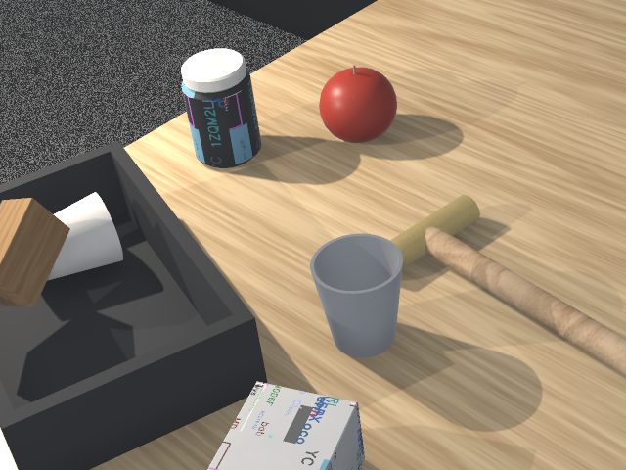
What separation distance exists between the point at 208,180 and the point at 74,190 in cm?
14.1

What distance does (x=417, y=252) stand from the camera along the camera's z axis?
989mm

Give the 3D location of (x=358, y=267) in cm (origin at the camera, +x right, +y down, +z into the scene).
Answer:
(3.7, 2.7, 93.0)

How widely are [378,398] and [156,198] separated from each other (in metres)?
0.269

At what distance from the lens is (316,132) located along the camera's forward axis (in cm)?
118.3

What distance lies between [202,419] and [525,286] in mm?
279

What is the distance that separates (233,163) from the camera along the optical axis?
114.0 centimetres

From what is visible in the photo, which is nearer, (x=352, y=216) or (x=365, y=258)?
(x=365, y=258)

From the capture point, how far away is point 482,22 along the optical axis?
4.351 feet

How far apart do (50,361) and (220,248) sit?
0.632ft

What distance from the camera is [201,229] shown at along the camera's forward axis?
1.075 m

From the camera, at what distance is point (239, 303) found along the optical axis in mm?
872

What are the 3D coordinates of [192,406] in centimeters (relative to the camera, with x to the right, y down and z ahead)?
(-9.3, 13.2, 87.3)

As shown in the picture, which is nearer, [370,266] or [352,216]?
[370,266]

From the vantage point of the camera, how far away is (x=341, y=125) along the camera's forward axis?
3.681 ft

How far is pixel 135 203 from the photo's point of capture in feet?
3.428
